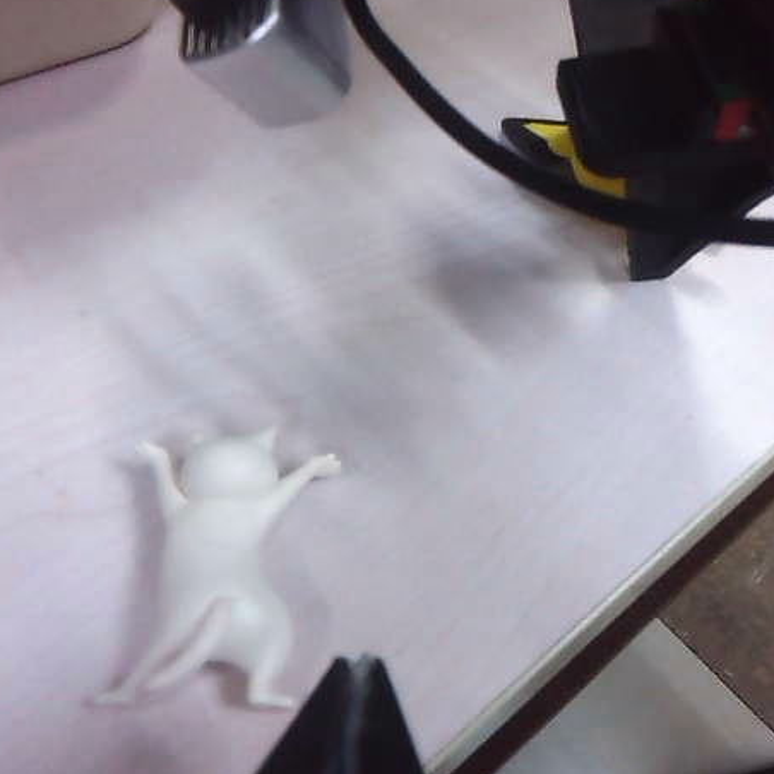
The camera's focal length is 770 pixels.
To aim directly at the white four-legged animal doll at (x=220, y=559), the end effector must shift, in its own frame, down.
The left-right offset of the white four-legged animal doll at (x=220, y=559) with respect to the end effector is 3.2 centimetres left.
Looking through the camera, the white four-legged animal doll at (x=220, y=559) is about 14.7 centimetres away.
